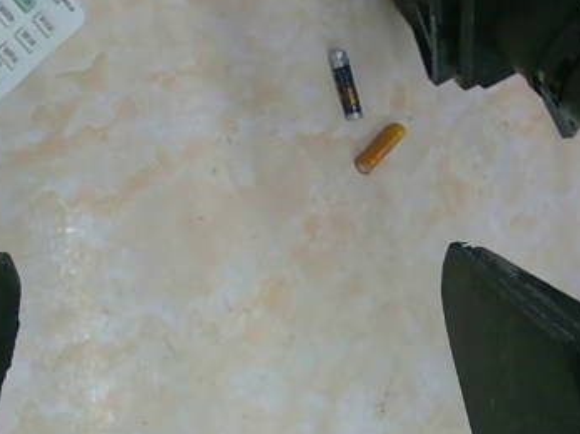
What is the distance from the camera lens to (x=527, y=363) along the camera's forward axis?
108 mm

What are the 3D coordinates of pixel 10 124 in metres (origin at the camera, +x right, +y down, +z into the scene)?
(-0.123, -0.041, 0.309)

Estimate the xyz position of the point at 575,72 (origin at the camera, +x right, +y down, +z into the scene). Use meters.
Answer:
(0.127, -0.065, 0.326)

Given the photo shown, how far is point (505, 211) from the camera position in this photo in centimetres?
54.1

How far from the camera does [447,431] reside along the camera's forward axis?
0.49m

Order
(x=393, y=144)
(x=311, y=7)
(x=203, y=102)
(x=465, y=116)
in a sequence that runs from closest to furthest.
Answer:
(x=203, y=102) → (x=311, y=7) → (x=393, y=144) → (x=465, y=116)

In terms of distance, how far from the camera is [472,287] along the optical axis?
5.17 inches

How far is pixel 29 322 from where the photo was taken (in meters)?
0.31

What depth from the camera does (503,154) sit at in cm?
54.1

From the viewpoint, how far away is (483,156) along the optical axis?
1.724 feet

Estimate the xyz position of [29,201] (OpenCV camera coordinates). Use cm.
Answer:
(-11.6, -0.7, 31.4)

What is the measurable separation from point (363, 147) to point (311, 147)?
43 millimetres

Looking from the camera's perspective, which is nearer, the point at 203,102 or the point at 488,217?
the point at 203,102

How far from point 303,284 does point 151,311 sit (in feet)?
0.32

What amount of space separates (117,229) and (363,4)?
22.0 cm

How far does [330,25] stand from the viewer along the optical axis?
433 millimetres

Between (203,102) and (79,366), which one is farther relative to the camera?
(203,102)

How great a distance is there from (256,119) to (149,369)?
145 millimetres

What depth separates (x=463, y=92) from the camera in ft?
1.68

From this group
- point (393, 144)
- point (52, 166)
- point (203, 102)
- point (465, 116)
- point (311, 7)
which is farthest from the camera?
point (465, 116)

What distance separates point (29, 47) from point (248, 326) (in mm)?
183

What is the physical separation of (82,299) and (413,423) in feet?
0.79

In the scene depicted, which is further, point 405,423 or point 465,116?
point 465,116
